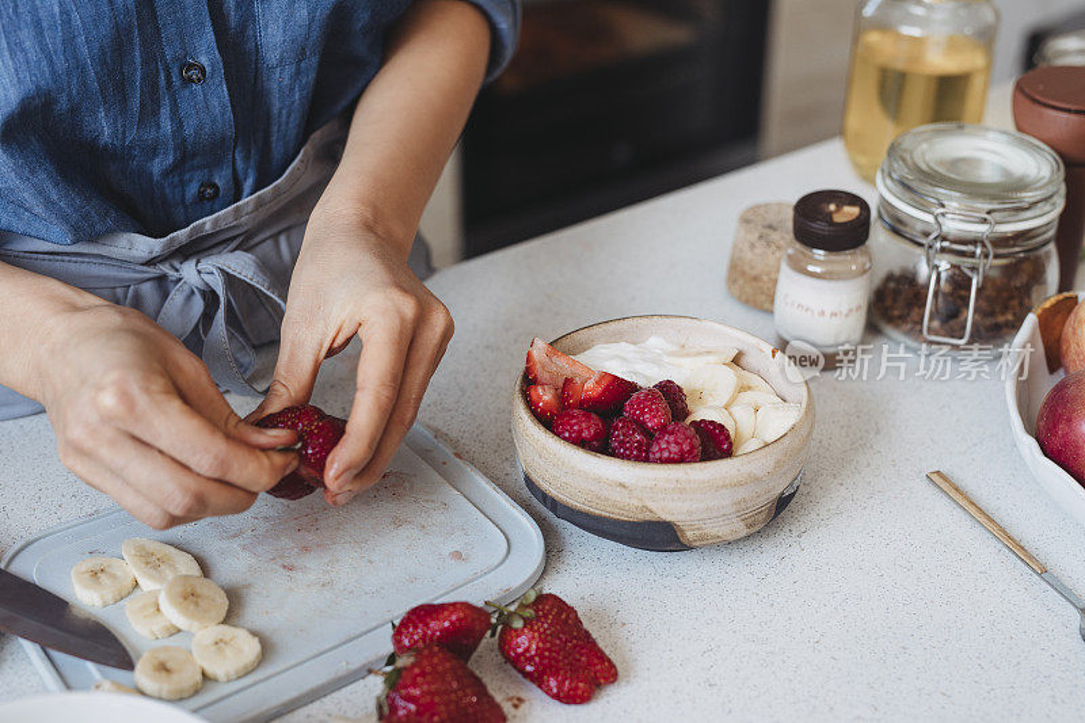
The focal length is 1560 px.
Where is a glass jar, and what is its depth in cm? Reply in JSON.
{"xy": [963, 235], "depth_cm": 87.8}
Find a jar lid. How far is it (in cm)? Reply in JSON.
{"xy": [973, 178], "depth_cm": 89.7}
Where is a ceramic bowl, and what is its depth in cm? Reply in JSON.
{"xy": [667, 484], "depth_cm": 72.5}
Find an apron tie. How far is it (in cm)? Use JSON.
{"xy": [219, 295], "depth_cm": 87.1}
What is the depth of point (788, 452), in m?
0.74
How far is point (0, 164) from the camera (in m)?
0.79
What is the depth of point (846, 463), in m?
0.84
